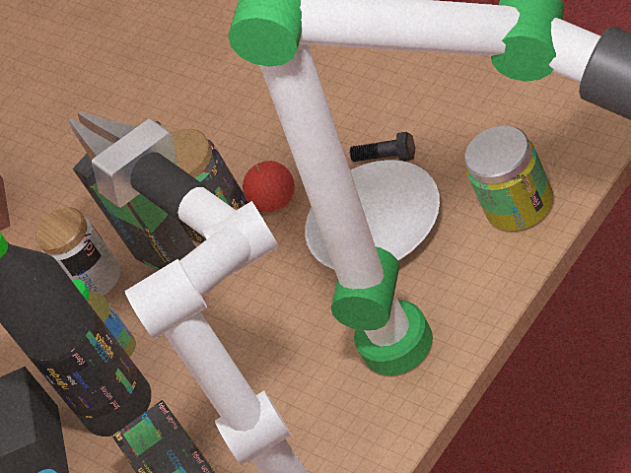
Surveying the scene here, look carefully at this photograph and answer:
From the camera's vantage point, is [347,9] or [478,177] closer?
[347,9]

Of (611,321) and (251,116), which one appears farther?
(611,321)

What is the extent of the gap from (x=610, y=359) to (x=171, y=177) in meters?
1.125

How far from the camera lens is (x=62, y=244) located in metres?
2.164

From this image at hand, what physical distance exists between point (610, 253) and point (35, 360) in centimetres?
117.7

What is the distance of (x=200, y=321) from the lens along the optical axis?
169.2cm

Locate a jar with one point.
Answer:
(79, 249)

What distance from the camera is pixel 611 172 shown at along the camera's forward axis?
2.073 metres

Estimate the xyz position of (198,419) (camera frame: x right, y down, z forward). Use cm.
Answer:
(-13.1, 20.5, 206.5)

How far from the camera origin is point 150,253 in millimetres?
2196

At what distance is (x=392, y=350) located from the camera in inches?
78.00

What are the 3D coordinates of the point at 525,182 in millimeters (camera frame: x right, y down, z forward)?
(230, -59, 2013)

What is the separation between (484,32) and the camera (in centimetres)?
169.6

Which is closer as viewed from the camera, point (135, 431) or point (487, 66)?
point (135, 431)

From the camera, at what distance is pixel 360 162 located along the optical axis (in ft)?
7.301

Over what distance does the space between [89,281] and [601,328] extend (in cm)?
92.4

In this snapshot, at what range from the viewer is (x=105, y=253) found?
2.215 meters

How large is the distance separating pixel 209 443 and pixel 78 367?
169 millimetres
